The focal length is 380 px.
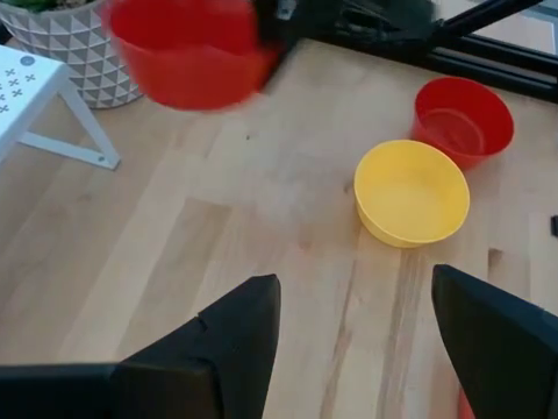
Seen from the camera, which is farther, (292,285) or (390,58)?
(390,58)

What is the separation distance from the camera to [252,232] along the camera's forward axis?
0.39m

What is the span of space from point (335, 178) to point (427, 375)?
0.22 metres

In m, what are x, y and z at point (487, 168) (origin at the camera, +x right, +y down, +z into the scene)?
(0.254, -0.051, 0.435)

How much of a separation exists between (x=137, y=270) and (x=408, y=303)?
266 mm

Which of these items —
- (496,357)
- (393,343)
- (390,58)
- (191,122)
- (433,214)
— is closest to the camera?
(496,357)

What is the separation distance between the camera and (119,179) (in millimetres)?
421

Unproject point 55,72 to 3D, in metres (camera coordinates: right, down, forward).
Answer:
(-0.170, -0.105, 0.306)

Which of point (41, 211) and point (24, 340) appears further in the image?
point (41, 211)

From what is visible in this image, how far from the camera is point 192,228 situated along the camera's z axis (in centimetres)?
39.6

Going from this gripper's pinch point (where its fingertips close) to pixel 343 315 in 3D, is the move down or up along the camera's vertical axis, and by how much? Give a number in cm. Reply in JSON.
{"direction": "down", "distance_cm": 8.2}

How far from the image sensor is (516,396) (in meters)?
0.06

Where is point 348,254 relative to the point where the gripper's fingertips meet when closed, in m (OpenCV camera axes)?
(0.050, 0.026, 0.276)

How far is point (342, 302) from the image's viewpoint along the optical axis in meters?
0.36

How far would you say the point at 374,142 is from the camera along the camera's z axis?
449 millimetres

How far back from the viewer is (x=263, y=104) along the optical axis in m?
0.47

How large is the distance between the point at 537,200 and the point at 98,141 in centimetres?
48.6

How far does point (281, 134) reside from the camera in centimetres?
45.2

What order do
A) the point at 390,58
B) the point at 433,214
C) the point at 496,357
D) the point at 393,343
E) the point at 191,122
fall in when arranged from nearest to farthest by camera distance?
the point at 496,357 < the point at 393,343 < the point at 433,214 < the point at 191,122 < the point at 390,58

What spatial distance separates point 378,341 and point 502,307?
0.970 feet

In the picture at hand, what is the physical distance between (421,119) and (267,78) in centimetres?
25.7

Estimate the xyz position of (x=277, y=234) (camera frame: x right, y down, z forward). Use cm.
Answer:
(-0.1, 2.6, 39.4)

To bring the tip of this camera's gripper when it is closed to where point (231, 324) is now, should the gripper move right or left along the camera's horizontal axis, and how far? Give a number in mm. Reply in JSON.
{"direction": "left", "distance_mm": 30}

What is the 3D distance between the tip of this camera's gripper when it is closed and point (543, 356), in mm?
56

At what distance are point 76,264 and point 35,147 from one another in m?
0.15

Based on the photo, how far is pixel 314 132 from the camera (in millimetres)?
454
